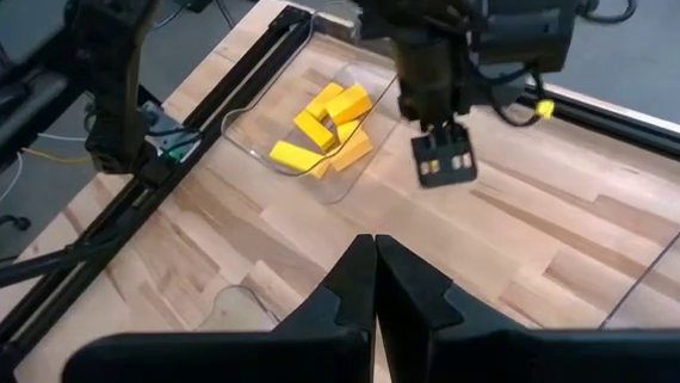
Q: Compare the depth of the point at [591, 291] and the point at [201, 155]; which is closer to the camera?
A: Looking at the point at [591, 291] and the point at [201, 155], the camera sits closer to the point at [591, 291].
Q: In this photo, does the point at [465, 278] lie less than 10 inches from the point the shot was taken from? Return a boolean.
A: False
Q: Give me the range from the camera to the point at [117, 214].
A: As far as I can tell, the point at [117, 214] is 25.5 inches from the camera.
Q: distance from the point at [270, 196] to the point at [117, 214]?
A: A string stretched from the point at [270, 196] to the point at [117, 214] would measure 11.1 inches.
